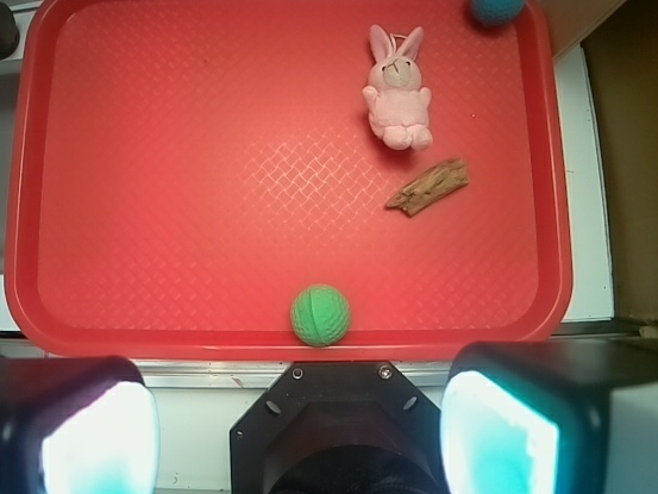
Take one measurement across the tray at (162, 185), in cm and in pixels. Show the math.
Physical size ≈ 41.5 cm
Opposite edges: (12, 161), (562, 161)
Size in the image = 562 − 12 = 550 px
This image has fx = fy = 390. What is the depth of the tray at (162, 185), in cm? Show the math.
Distance = focal length × physical size / size in the image = 390 × 41.5 / 550 = 29.4 cm
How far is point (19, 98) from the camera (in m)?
0.30
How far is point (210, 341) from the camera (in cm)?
27.8
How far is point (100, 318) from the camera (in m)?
0.29
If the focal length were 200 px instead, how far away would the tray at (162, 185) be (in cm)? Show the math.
Distance = focal length × physical size / size in the image = 200 × 41.5 / 550 = 15.1 cm
